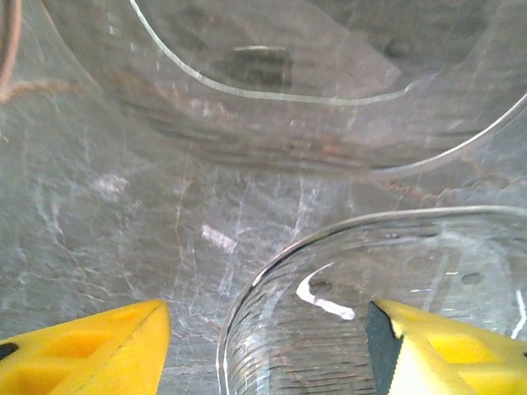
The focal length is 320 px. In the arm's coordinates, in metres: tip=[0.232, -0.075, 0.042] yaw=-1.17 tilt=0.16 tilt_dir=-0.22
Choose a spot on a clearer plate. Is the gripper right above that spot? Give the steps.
Clearer plate: at (450, 262)
Going straight down, the gripper lands at: (256, 261)
Error right in the image: about 0.078 m
Error up in the image: about -0.004 m
Image right, in the arm's axes = (cos(yaw), sin(yaw)) = (cos(-1.17), sin(-1.17)) = (0.390, -0.921)
Image up, in the arm's axes = (-sin(yaw), cos(yaw)) = (0.921, 0.390)
Move = error right * image right + error up * image up = 0.078 * (0.390, -0.921) + (-0.004) * (0.921, 0.390) = (0.027, -0.073) m
Target = tip + move = (0.232, -0.075) + (0.027, -0.073) = (0.259, -0.148) m
Length of the move = sqrt(0.027^2 + (-0.073)^2) = 0.078 m
Lined up (within 0.02 m)? 0.078 >= 0.02, so no
